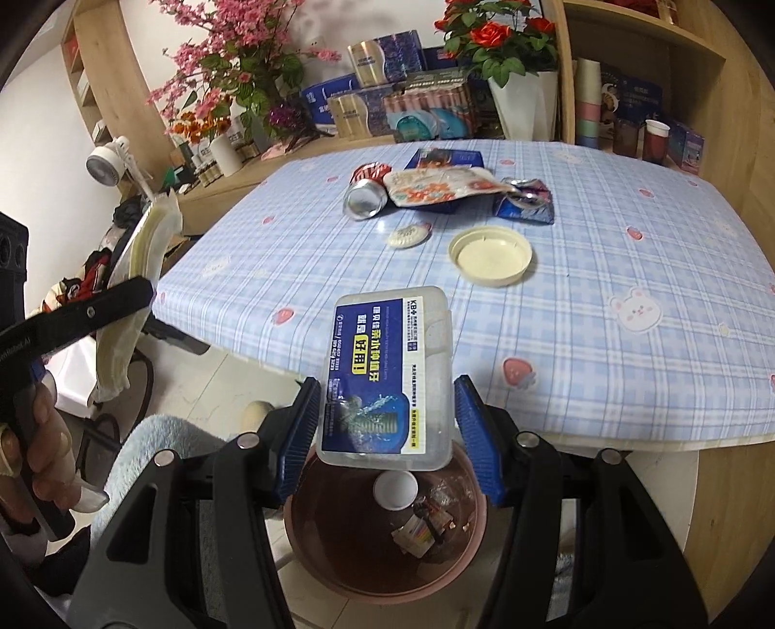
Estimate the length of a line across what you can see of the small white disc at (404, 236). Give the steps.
Real size ≈ 5.6 cm
Endpoints: (387, 241), (431, 230)
Size in pixels = √((431 − 387)² + (241 − 230)²) = 45 px
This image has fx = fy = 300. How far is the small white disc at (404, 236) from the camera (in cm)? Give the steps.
Depth = focal length × real size / size in pixels = 300 × 5.6 / 45 = 37.3 cm
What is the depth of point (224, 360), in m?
1.002
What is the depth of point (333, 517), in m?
0.403
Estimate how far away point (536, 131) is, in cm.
52.3
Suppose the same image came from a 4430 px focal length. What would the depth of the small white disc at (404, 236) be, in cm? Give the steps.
Depth = focal length × real size / size in pixels = 4430 × 5.6 / 45 = 551.3 cm
